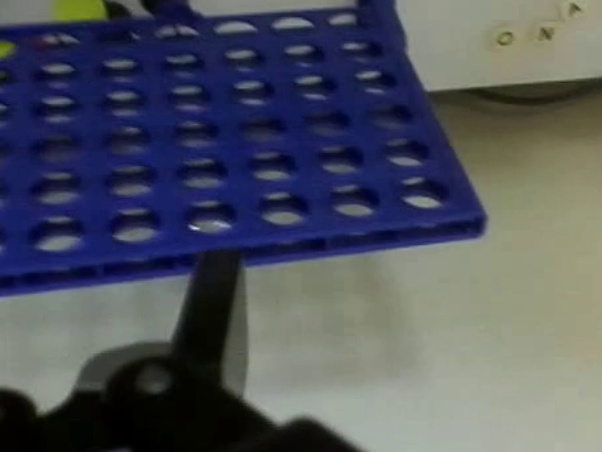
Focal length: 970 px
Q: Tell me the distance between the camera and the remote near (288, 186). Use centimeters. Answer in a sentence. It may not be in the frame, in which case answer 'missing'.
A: missing
